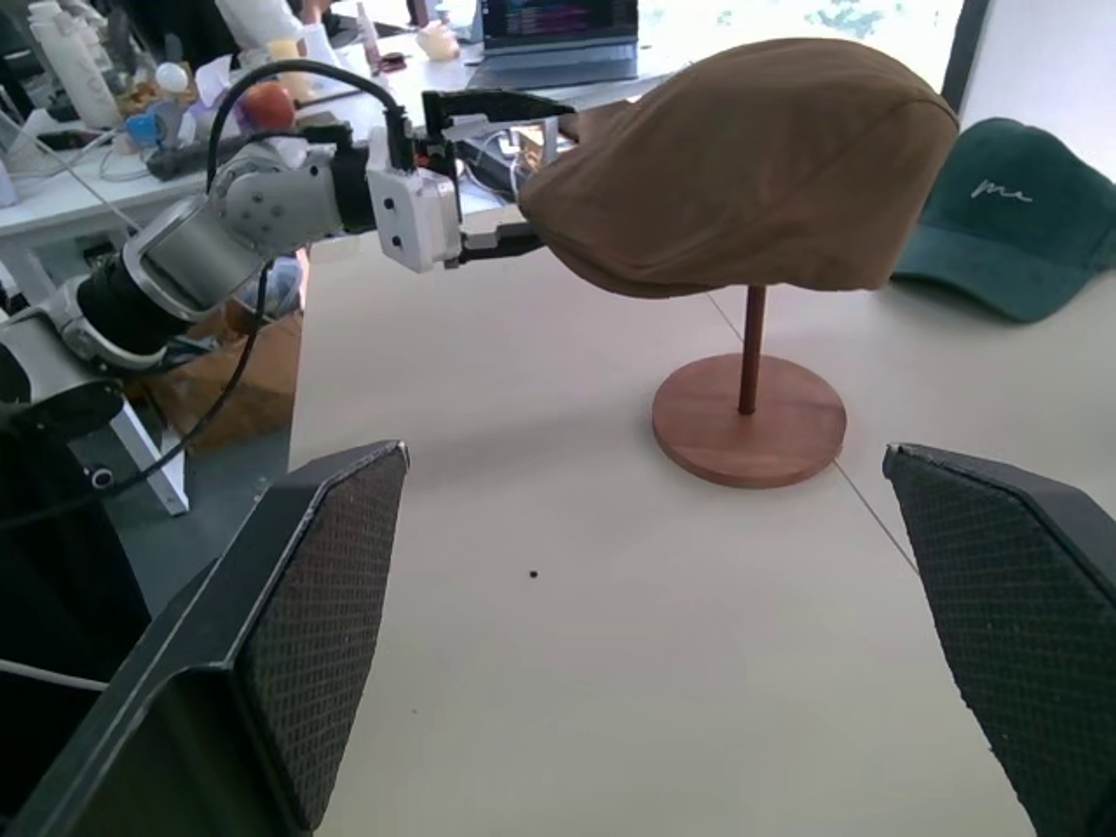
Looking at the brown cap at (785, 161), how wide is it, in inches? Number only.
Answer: 5.0
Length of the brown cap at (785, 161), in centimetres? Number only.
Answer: 21.3
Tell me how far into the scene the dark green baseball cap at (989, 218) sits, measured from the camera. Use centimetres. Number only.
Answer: 64.9
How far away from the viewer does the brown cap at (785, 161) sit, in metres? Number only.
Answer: 0.340
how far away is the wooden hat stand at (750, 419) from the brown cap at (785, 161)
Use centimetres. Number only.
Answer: 21.2
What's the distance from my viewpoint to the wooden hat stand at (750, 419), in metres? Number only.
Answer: 0.505
